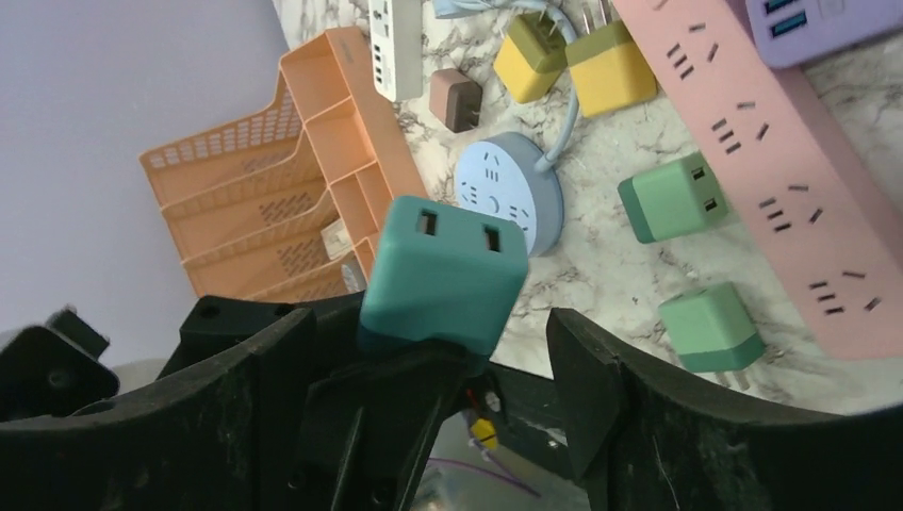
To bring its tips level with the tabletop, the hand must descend 19.2cm.
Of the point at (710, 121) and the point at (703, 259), the point at (703, 259) is lower.
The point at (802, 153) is 2.9cm above the tabletop.
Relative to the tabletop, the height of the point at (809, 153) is 2.9cm.
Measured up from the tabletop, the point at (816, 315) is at 2.7cm.
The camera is 24.9cm above the tabletop.
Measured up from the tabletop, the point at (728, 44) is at 2.9cm.
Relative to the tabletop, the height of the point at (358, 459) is 22.8cm.
